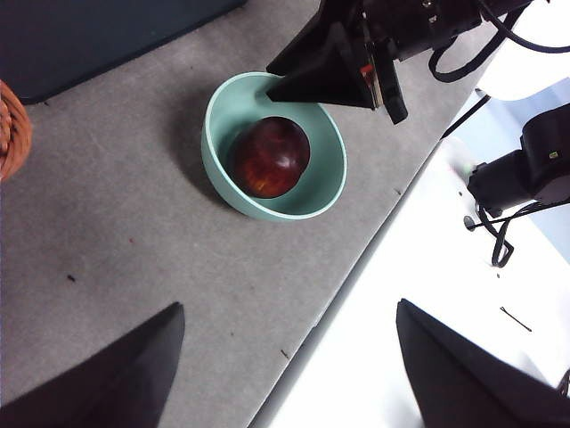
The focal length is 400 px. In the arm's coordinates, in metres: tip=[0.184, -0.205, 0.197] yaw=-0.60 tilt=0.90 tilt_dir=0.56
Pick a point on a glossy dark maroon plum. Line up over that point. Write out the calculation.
Glossy dark maroon plum: pixel (270, 153)
Spot straight below the gripper: (169, 364)
Offset right in the image ~ 0.040 m
Offset up in the image ~ 0.139 m
Image right, in the arm's axes = (cos(yaw), sin(yaw)) = (cos(-0.60), sin(-0.60)) = (0.825, -0.565)
Image up, in the arm's axes = (-sin(yaw), cos(yaw)) = (0.565, 0.825)
Move = offset right * image right + offset up * image up = 0.040 * (0.825, -0.565) + 0.139 * (0.565, 0.825) = (0.112, 0.092) m
New position = tip + move = (0.184, -0.205) + (0.112, 0.092) = (0.296, -0.113) m
Length of the move = sqrt(0.112**2 + 0.092**2) = 0.145 m
Lined up before moving (within 0.02 m)? 0.145 >= 0.02, so no
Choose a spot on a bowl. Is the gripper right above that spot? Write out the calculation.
Bowl: pixel (240, 102)
Spot straight below the gripper: (169, 364)
Offset right in the image ~ 0.022 m
Offset up in the image ~ 0.193 m
Image right, in the arm's axes = (cos(yaw), sin(yaw)) = (cos(-0.60), sin(-0.60)) = (0.825, -0.565)
Image up, in the arm's axes = (-sin(yaw), cos(yaw)) = (0.565, 0.825)
Move = offset right * image right + offset up * image up = 0.022 * (0.825, -0.565) + 0.193 * (0.565, 0.825) = (0.127, 0.147) m
New position = tip + move = (0.184, -0.205) + (0.127, 0.147) = (0.311, -0.058) m
Length of the move = sqrt(0.127**2 + 0.147**2) = 0.194 m
Lined up (within 0.02 m)? 0.194 >= 0.02, so no
